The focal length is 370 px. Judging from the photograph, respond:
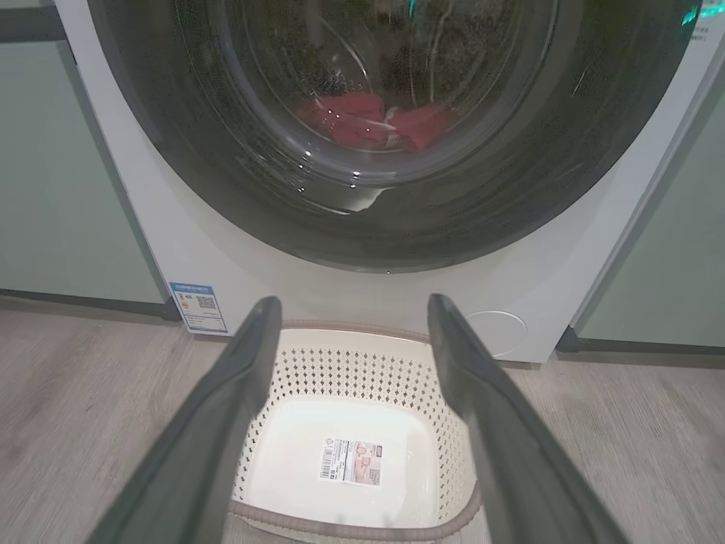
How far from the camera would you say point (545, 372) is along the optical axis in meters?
0.66

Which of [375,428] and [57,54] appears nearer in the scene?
[57,54]

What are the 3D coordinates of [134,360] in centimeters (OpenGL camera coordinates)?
(-41.8, -16.3, -67.2)

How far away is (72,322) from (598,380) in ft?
3.38

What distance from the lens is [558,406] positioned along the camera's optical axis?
607 mm

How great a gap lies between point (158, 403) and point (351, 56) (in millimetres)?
596

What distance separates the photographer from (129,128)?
431mm

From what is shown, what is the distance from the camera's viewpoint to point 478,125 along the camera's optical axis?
41.7 centimetres

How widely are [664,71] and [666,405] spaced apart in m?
0.58

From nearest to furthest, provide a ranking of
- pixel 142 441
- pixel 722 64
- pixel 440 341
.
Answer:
pixel 440 341 → pixel 722 64 → pixel 142 441

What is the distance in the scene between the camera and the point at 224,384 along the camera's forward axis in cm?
8.0

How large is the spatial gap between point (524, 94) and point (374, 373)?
1.344 ft

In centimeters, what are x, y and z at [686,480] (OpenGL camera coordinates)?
(48.1, -31.0, -50.9)

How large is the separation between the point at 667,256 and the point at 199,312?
0.71 meters

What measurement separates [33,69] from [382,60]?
39.9cm

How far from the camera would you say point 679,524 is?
0.46 metres

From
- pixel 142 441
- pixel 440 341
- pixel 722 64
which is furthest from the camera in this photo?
pixel 142 441

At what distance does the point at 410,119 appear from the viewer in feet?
1.58

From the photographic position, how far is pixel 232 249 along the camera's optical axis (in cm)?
53.1

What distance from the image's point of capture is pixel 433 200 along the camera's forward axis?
1.396 ft

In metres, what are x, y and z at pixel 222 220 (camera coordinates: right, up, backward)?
(-0.186, 0.069, -0.499)

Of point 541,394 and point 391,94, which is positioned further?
point 541,394

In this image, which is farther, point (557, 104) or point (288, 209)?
point (288, 209)
